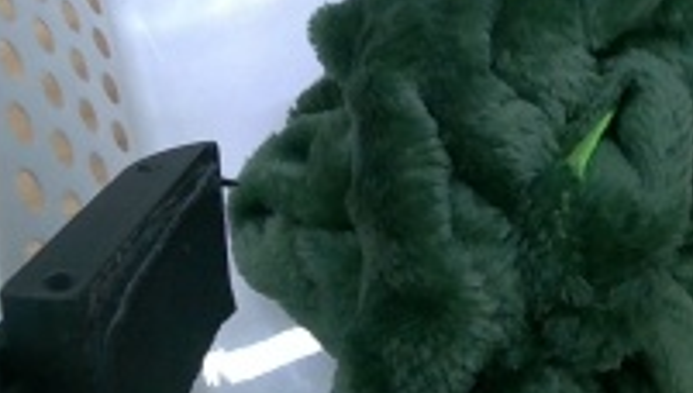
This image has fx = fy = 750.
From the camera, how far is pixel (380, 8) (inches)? 5.1 in
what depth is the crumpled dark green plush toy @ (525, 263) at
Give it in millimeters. 99 mm
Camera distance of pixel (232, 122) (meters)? 0.208 m
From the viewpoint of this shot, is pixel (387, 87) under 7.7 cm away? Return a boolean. false
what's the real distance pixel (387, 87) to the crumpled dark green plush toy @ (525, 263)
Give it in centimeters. 3.4 cm
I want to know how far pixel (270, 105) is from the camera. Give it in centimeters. 20.8 cm
